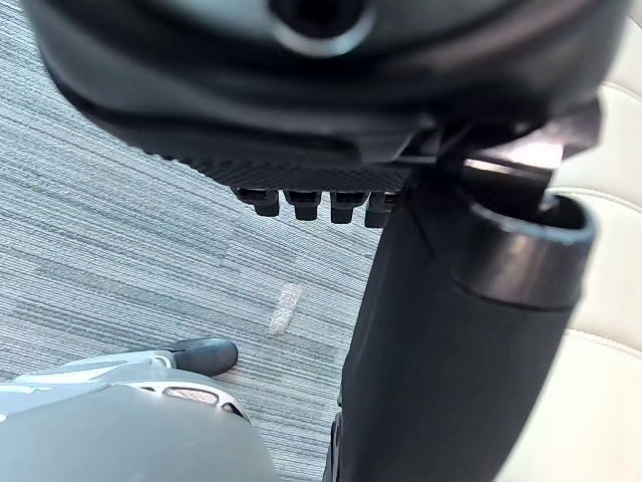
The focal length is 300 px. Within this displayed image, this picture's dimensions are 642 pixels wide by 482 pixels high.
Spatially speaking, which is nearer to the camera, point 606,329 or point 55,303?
point 606,329

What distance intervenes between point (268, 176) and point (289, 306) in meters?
0.61

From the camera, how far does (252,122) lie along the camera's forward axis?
1.91 inches

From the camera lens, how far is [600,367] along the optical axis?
353mm

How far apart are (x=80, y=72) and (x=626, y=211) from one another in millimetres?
569

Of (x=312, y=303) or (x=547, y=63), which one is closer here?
(x=547, y=63)

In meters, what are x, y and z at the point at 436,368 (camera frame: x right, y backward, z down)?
(0.017, -0.051, 0.019)

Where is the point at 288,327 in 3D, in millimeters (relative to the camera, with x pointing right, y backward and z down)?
(-100, -654, 155)

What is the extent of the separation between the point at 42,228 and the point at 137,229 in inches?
6.04

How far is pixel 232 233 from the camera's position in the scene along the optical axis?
648mm

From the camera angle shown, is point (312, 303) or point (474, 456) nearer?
point (474, 456)

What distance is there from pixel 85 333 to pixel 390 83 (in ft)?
2.28

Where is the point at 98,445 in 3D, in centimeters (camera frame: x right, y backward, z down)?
(-12.0, -15.2, 9.6)

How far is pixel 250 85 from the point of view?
0.145 ft

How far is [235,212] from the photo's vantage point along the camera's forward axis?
658 mm

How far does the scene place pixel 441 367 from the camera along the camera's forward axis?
0.166 feet

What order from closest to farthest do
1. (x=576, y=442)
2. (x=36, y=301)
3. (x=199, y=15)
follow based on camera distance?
(x=199, y=15) → (x=576, y=442) → (x=36, y=301)

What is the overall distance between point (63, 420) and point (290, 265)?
0.52m

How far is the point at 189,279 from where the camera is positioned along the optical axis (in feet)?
2.00

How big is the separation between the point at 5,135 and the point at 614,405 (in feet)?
3.41

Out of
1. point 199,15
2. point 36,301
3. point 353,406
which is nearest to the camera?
point 199,15

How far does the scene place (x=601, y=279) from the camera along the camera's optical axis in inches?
15.01

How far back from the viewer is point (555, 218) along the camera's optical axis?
0.169 ft
